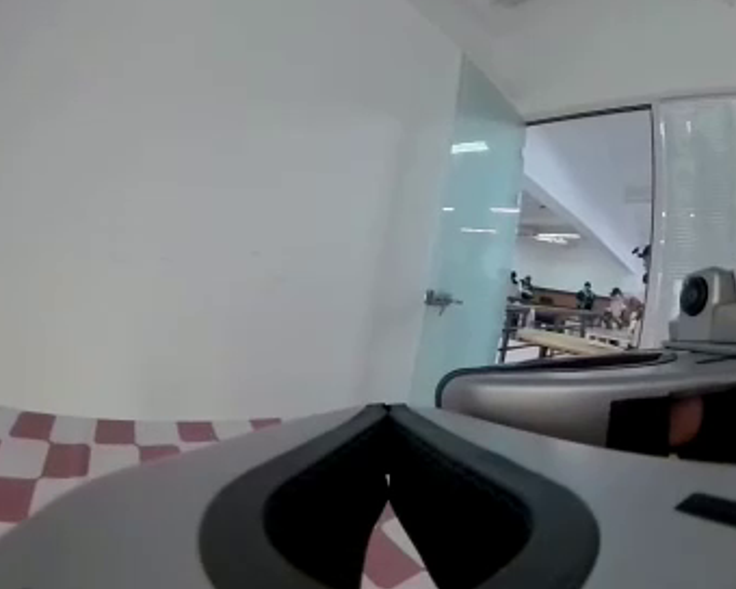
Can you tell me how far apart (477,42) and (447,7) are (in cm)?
37.5

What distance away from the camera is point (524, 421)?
0.084 m

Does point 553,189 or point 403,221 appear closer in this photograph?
point 403,221

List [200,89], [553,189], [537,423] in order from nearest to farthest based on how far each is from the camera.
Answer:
1. [537,423]
2. [200,89]
3. [553,189]

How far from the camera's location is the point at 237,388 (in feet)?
3.851

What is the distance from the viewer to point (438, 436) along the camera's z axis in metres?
0.093

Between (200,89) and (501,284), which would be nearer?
(200,89)

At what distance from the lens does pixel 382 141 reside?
1.357 m

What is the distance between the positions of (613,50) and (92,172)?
2.814 m

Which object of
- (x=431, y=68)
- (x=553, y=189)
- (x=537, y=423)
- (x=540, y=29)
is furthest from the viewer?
(x=553, y=189)

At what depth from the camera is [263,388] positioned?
1.240 meters

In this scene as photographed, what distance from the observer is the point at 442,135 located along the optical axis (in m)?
1.552

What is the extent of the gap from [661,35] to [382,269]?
2331mm

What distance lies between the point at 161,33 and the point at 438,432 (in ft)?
4.197

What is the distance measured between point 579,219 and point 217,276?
279.1 cm

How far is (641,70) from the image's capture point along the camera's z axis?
1.345 m

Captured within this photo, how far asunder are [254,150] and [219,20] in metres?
0.490

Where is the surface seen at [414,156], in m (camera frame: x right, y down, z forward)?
(0.224, -0.664, 1.477)

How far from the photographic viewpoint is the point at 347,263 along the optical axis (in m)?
1.371

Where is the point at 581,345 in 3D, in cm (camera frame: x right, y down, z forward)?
(158.4, 42.3, 218.8)

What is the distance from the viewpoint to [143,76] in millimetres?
766

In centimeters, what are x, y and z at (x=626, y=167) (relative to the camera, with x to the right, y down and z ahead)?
(186.2, -86.0, 183.2)

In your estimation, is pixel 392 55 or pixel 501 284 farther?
pixel 501 284
